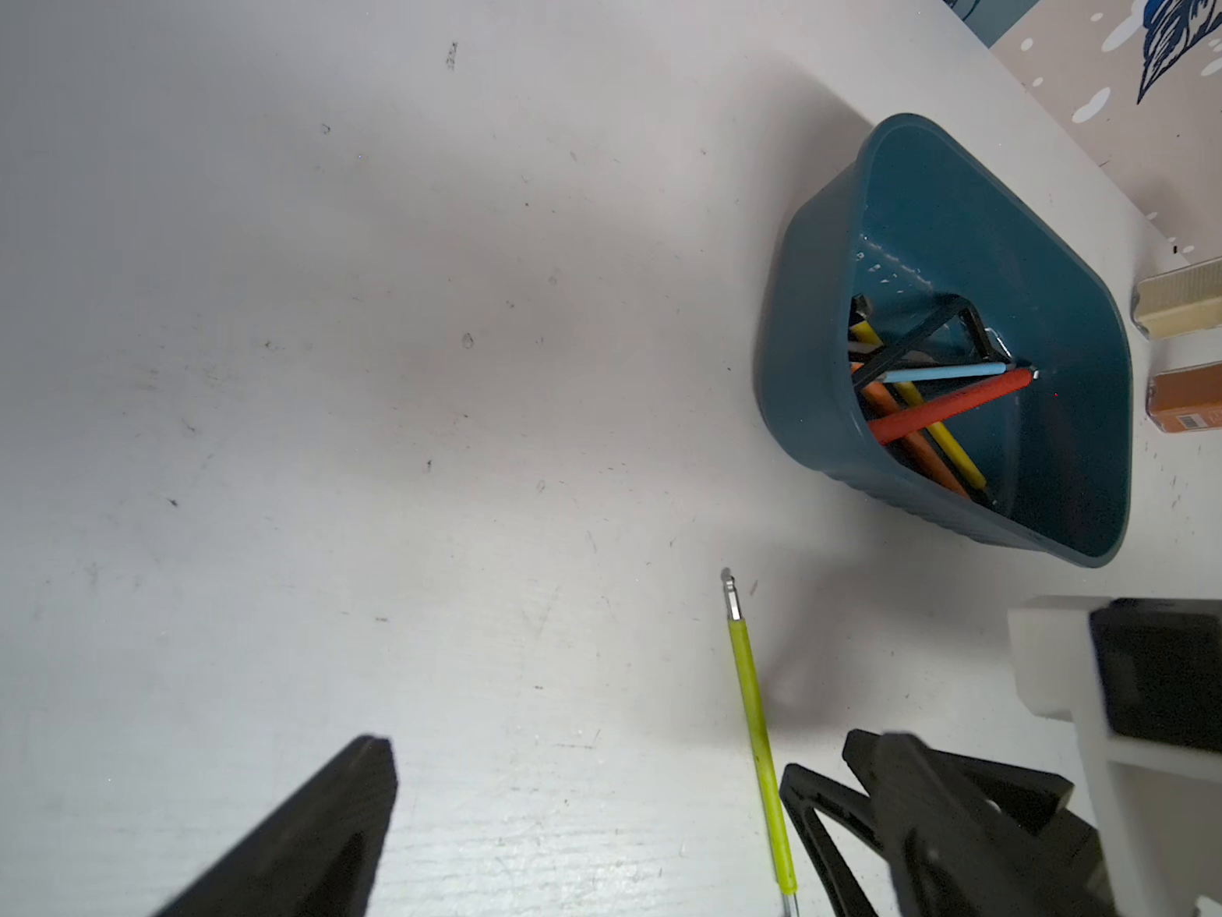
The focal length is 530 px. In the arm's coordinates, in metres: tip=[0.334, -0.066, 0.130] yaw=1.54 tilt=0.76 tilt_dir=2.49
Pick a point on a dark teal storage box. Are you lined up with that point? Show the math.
Dark teal storage box: at (913, 228)
Where the gripper would land if it went straight down: (485, 638)
Gap right in the image ≈ 0.217 m
Gap up in the image ≈ 0.191 m
Image right, in the arm's axes = (cos(yaw), sin(yaw)) = (cos(1.54), sin(1.54)) = (0.031, 1.000)
Image up, in the arm's axes = (-sin(yaw), cos(yaw)) = (-1.000, 0.031)
Move = gap right × image right + gap up × image up = 0.217 × (0.031, 1.000) + 0.191 × (-1.000, 0.031) = (-0.184, 0.223) m
Target = tip + move = (0.334, -0.066) + (-0.184, 0.223) = (0.150, 0.157) m
Distance to move = √((-0.184)² + 0.223²) = 0.289 m
Lined up (within 0.02 m)? 0.289 ≥ 0.02, so no
